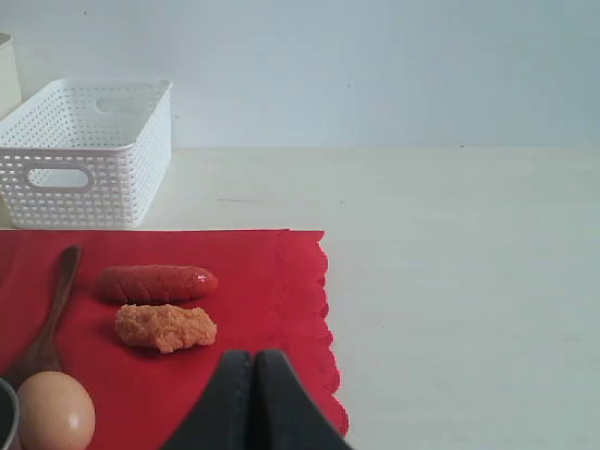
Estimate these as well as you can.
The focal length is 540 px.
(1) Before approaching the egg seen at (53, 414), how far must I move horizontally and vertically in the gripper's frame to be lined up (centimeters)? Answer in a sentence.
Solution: The sideways and vertical offset from the gripper's axis to the egg seen at (53, 414) is 10 cm left and 12 cm down.
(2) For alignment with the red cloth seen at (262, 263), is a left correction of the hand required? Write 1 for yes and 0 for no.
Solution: 0
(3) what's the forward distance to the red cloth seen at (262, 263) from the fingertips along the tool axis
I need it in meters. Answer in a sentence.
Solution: In the pointing direction, the distance still to close between the jaws and the red cloth seen at (262, 263) is 0.32 m.
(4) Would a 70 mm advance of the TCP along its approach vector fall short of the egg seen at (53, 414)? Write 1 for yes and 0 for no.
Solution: 1
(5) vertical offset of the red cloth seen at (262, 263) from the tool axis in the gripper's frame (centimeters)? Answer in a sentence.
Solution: In gripper coordinates, the vertical correction needed to align with the red cloth seen at (262, 263) is 10 cm down.
